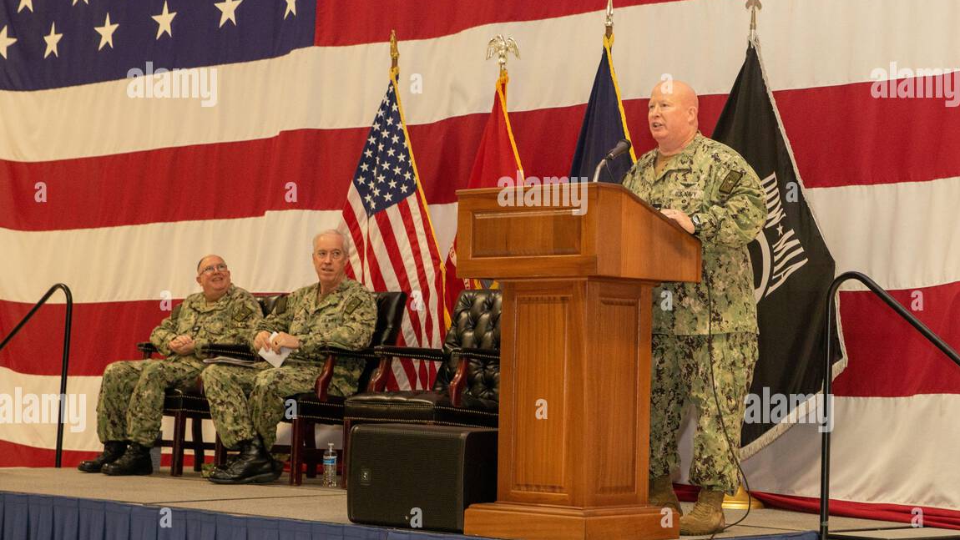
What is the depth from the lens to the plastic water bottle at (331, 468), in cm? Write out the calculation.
Edges: (330, 443), (330, 487)
Real size across the line of sight: about 20.3 cm
Size in pixels = 487 - 443 = 44 px
Focal length: about 1340 px
Distance from the camera = focal length * real size / size in pixels = 1340 * 20.3 / 44 = 618.2 cm
